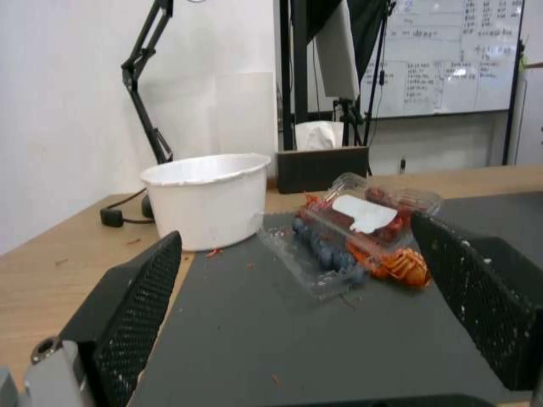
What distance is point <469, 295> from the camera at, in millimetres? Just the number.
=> 85
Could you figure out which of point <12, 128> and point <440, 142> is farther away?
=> point <440, 142>
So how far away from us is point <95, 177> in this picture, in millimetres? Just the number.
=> 786
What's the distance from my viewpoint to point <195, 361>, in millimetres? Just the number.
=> 249
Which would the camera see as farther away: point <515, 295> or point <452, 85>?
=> point <452, 85>
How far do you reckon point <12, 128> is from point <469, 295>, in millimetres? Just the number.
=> 1030
